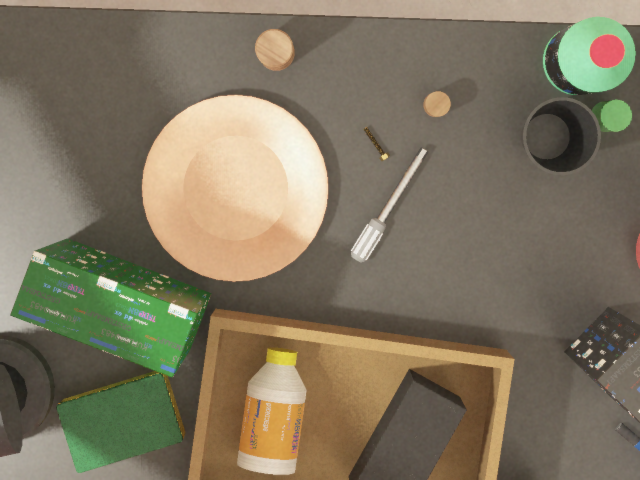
<question>I need to know which of the point at (559, 16) and the plate located at (235, 188) is farther from the camera.</question>
<answer>point at (559, 16)</answer>
<question>distance from camera to the cup located at (561, 136) (meters)?</question>
<answer>1.72</answer>
<question>Work out how far the cylinder located at (612, 115) is from the camera's viewpoint. Report lengths in meters.</question>
<answer>1.66</answer>
<question>Is the point at (206, 104) in excess of 2.9 m from the lens?</question>
<answer>no</answer>
